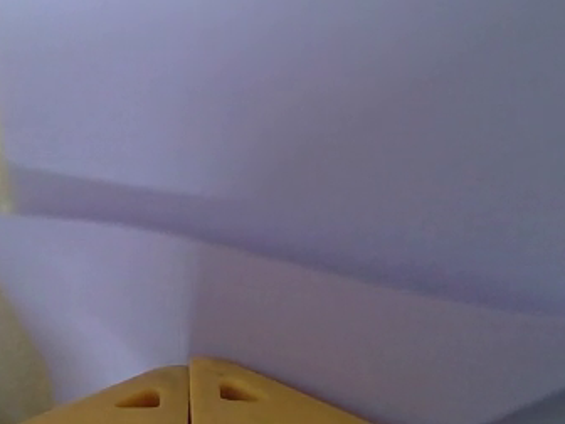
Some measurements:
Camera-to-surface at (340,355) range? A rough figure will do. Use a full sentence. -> From where the picture was taken, the surface at (340,355) is about 8cm away.
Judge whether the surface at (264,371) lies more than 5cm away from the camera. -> yes
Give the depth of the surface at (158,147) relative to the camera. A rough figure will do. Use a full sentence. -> The range from the camera to the surface at (158,147) is 9cm.
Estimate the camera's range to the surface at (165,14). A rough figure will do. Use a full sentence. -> Looking through the camera, the surface at (165,14) is about 8cm away.
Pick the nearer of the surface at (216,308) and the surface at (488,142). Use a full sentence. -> The surface at (216,308) and the surface at (488,142) differ in depth, and the closer of them is the surface at (488,142).
